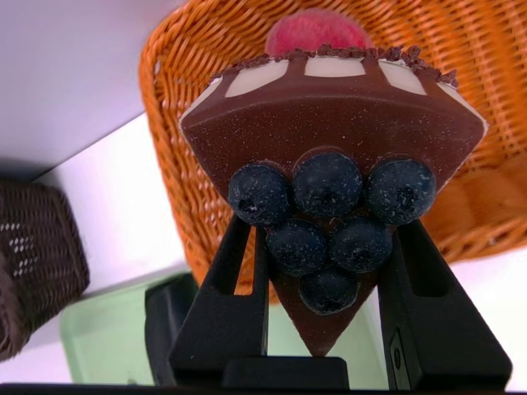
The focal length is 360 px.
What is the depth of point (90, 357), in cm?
42.6
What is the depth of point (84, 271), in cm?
42.1
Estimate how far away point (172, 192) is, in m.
0.25
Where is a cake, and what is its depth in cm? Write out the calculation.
Location: (334, 132)
Opposite edges: (252, 225), (465, 101)
Apparent size = √((465 - 252)² + (225 - 101)²) = 246 px
Actual size ≈ 5.1 cm
Depth = focal length × actual size / apparent size = 360 × 5.1 / 246 = 7.5 cm
